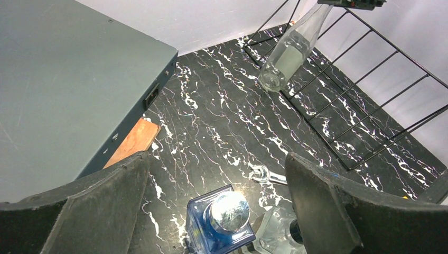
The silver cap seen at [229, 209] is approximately 0.03 meters in width.
